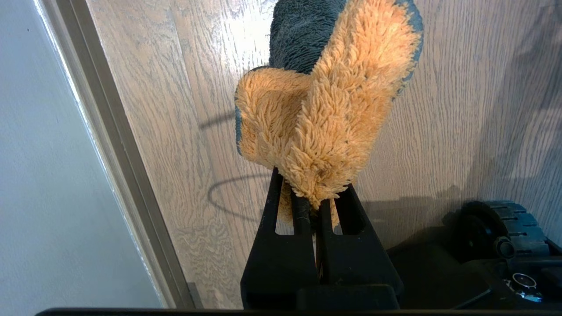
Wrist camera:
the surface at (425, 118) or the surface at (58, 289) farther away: the surface at (425, 118)
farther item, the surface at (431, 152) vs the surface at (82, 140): the surface at (431, 152)
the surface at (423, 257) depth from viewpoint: 52.7 cm
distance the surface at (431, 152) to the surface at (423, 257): 19.4 cm
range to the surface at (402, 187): 55.1 cm
